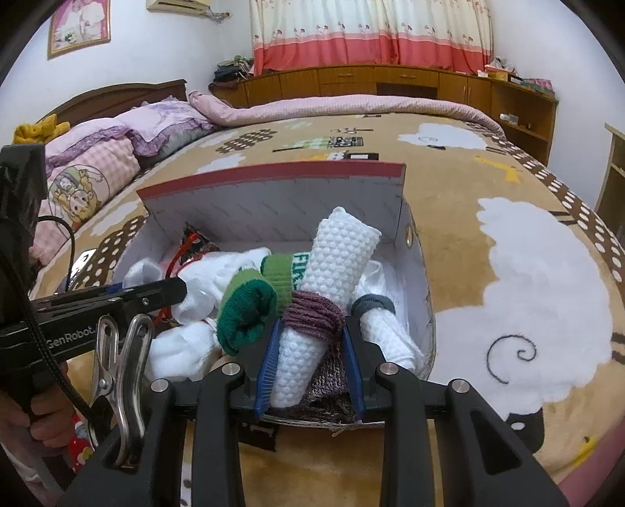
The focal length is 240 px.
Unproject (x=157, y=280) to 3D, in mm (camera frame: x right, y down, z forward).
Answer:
(-114, 14, 150)

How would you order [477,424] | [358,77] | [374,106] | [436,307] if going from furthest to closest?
[358,77] → [374,106] → [436,307] → [477,424]

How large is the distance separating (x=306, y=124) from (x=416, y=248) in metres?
0.83

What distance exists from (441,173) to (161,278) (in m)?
0.44

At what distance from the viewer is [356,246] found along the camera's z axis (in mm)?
115

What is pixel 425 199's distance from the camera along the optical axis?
30.3cm

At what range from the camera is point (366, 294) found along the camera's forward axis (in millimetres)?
153

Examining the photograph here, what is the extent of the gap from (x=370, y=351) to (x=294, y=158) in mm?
500

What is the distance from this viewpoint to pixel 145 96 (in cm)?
115.8

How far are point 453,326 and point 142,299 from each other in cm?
21.5

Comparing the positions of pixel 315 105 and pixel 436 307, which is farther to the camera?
pixel 315 105

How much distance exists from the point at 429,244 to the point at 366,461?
7.63 inches

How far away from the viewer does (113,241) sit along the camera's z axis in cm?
36.3

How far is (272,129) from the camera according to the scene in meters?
0.81

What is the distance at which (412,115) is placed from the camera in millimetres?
815

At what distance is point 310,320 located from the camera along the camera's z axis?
0.10 meters

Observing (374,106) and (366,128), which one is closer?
(366,128)

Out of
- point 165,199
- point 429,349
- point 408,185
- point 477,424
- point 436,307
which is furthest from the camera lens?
point 408,185

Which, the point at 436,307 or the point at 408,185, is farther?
the point at 408,185

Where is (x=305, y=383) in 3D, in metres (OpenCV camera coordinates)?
(-0.004, 0.057, 0.102)

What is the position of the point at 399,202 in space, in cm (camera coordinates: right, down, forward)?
(6.8, -4.8, 17.9)

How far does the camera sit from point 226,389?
0.07 metres

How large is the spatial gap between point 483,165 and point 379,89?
76.66 inches
